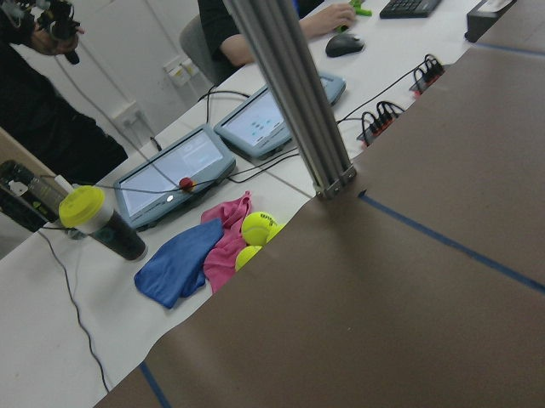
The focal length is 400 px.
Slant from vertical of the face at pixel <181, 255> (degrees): 83
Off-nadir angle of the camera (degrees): 49
